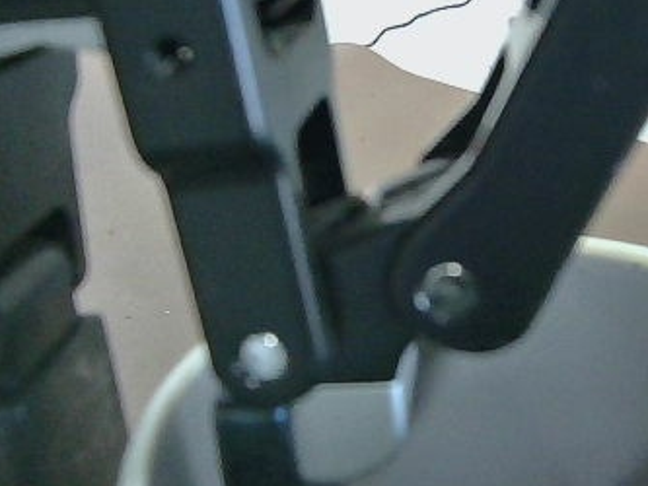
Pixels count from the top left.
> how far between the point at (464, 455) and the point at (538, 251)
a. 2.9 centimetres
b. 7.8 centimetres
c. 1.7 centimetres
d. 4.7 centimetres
b. 7.8 centimetres
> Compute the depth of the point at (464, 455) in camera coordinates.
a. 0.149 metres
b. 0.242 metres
a. 0.149 metres
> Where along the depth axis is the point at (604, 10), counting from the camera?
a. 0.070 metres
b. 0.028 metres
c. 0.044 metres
a. 0.070 metres
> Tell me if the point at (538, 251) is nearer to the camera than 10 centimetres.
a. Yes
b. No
a. Yes
